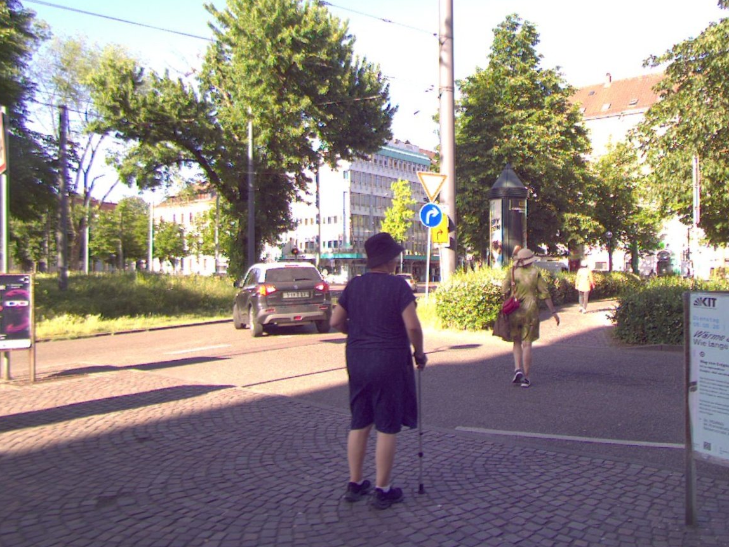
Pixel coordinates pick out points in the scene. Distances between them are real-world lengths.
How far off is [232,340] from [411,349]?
915cm

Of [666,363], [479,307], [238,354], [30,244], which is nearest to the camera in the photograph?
[666,363]

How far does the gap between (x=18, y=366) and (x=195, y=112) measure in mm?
32761

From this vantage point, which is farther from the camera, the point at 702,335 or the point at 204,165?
the point at 204,165

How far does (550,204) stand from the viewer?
27906 millimetres

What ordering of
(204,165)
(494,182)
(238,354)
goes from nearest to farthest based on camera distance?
(238,354)
(494,182)
(204,165)

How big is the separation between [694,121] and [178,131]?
3173 centimetres

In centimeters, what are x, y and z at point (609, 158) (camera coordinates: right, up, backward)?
(1820, 822, -4471)

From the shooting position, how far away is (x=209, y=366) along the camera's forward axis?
9002mm

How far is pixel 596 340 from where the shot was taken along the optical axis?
11.4 meters

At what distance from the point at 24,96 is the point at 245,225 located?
14.9 metres

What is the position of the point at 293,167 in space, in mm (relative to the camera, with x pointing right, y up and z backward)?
(-4424, 6422, -39958)

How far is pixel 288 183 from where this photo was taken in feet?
137

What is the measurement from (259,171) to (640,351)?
3299 cm

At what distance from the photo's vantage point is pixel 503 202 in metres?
23.8

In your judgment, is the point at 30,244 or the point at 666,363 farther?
the point at 30,244

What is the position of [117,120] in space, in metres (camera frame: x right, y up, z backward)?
(-13.68, 8.22, -36.37)

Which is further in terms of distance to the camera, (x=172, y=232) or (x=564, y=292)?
(x=172, y=232)

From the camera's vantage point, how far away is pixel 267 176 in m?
40.6

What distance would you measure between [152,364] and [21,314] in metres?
1.88

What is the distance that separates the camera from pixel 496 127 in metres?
27.2

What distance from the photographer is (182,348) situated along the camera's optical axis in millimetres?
11054

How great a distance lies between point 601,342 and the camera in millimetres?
11038
